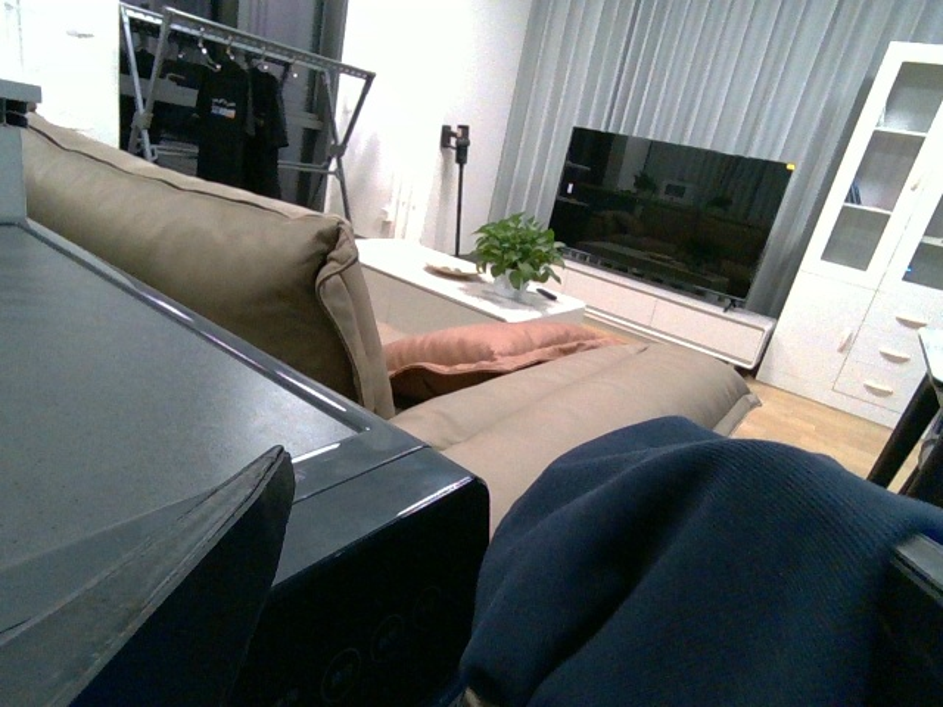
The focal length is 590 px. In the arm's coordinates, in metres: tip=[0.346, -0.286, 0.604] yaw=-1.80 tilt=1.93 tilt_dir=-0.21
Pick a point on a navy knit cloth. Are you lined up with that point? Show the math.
Navy knit cloth: pixel (679, 566)
Going straight down, the gripper lands at: (507, 672)
Gap right in the image ≈ 0.023 m
Gap up in the image ≈ -0.014 m (measured in the arm's xy plane; from this camera angle, the point appears above the landing spot)
Image right, in the arm's axes = (cos(yaw), sin(yaw)) = (cos(-1.80), sin(-1.80)) = (-0.227, -0.974)
Image up, in the arm's axes = (-sin(yaw), cos(yaw)) = (0.974, -0.227)
Move = gap right × image right + gap up × image up = 0.023 × (-0.227, -0.974) + (-0.014) × (0.974, -0.227) = (-0.019, -0.019) m
New position = tip + move = (0.346, -0.286) + (-0.019, -0.019) = (0.327, -0.305) m
Distance to move = √((-0.019)² + (-0.019)²) = 0.027 m
Lined up (within 0.02 m)? 0.027 ≥ 0.02, so no
